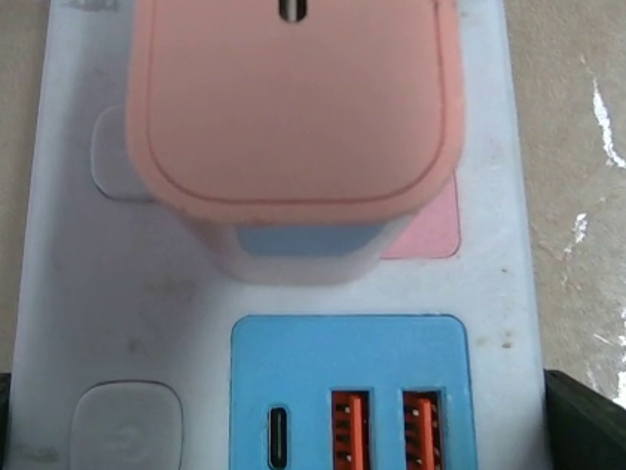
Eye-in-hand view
**Question:** what is distance of the spot at pixel (x=243, y=277) to the camera
**Answer:** 82 millimeters

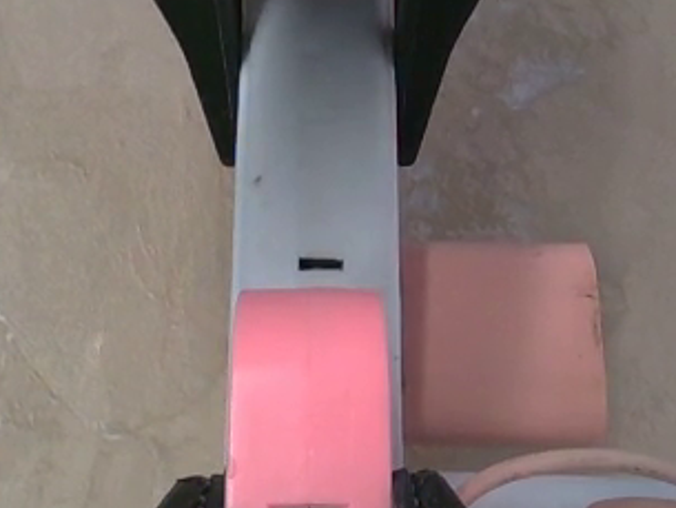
**Question:** what is distance of the spot at pixel (x=98, y=191) to the camera
**Answer:** 242 millimeters

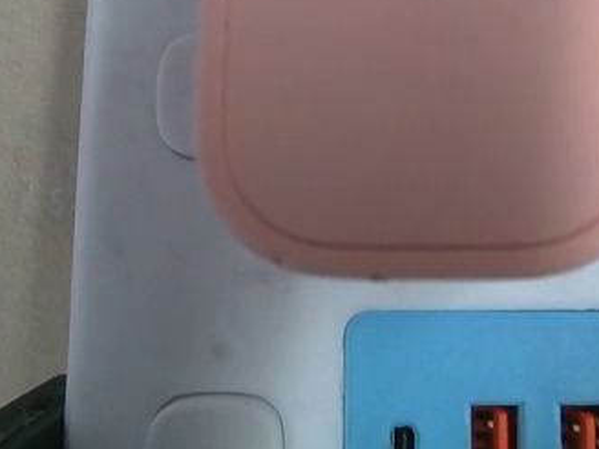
**Question:** what is distance of the spot at pixel (x=50, y=356) to the camera
**Answer:** 146 millimeters

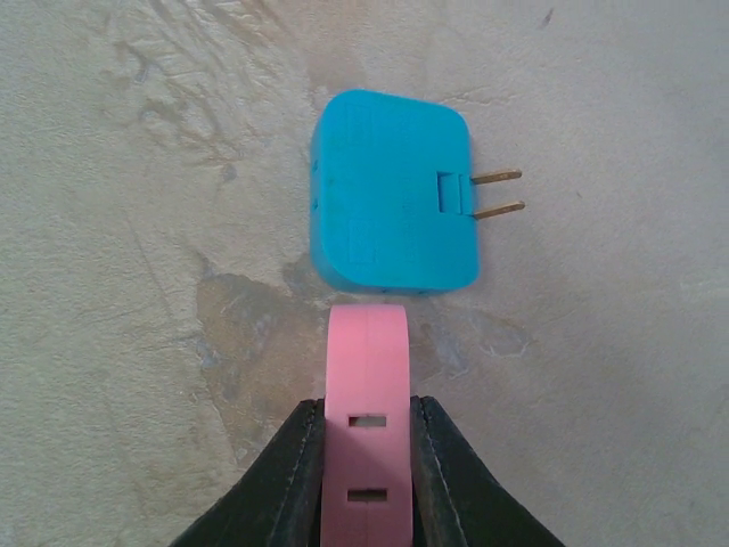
**Question:** what is distance of the spot at pixel (x=469, y=161) to the camera
**Answer:** 153 millimeters

